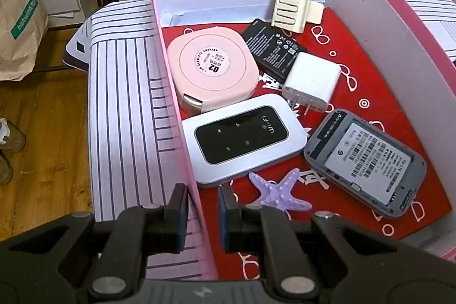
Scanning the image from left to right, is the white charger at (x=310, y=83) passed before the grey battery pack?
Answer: yes
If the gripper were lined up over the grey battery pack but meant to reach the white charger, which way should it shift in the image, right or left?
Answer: left
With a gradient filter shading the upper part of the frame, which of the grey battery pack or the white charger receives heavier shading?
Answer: the white charger
